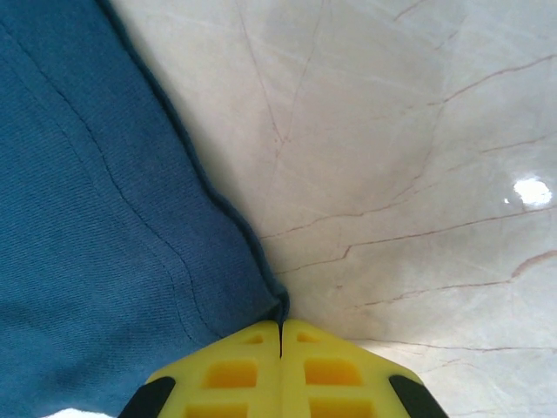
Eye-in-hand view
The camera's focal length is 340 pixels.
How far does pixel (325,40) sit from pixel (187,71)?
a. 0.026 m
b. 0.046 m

a

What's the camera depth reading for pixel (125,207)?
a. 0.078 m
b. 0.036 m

a

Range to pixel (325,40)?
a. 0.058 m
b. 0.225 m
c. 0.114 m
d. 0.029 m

a

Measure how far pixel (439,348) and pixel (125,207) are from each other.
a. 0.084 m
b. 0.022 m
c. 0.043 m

a

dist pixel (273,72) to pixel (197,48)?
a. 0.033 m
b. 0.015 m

b

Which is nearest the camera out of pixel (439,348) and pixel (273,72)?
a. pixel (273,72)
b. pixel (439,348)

a

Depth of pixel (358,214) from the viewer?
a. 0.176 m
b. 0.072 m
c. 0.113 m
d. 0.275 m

b

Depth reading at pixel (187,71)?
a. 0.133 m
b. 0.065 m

b

